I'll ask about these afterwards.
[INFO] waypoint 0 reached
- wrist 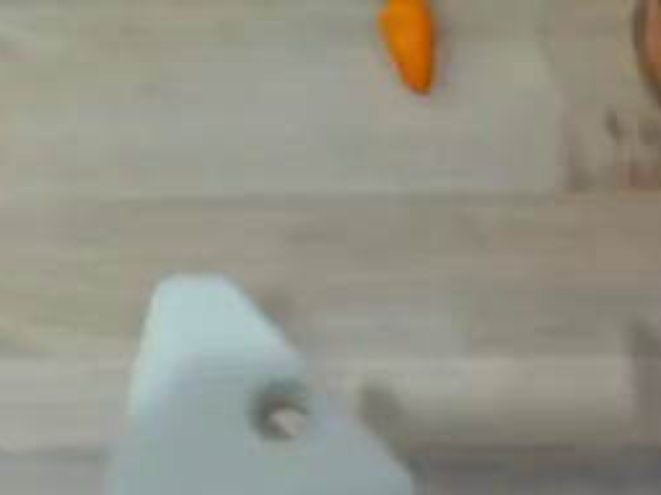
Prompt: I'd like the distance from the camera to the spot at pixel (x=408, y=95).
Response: 22.6 in

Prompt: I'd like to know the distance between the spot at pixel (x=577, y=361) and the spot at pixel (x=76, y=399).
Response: 11.0 in

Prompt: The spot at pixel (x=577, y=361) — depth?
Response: 20.3 in

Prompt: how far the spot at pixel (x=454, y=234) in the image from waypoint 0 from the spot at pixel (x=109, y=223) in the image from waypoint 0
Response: 8.1 in

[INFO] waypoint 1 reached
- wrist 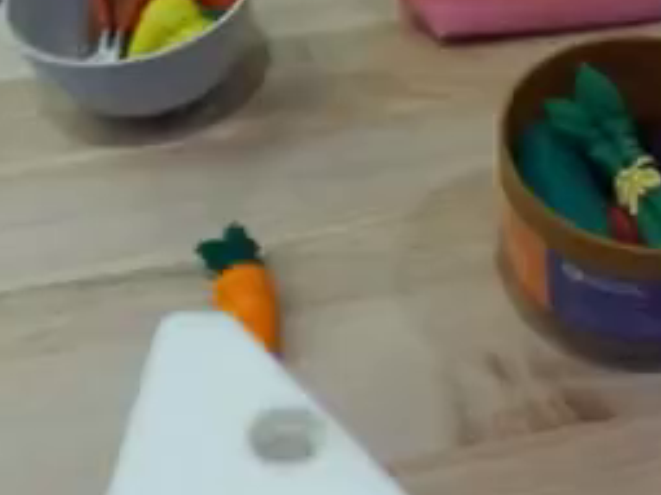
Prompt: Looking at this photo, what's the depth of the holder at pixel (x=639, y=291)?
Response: 15.4 in

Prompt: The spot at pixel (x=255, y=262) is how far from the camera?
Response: 19.7 in

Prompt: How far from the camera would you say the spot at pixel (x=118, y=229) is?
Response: 21.5 in

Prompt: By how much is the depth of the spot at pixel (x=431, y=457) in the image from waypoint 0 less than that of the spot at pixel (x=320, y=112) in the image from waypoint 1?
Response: 3.3 in

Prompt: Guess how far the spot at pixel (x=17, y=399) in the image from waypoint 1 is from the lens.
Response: 18.9 in

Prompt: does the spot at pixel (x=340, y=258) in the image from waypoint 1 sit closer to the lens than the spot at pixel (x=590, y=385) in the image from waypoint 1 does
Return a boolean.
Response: false

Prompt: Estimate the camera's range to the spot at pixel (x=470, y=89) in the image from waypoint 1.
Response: 23.2 in

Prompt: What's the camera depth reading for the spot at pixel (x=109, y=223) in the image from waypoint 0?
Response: 22.6 in

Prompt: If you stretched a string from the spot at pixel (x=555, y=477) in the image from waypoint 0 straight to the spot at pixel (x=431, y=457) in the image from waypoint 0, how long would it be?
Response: 2.6 in

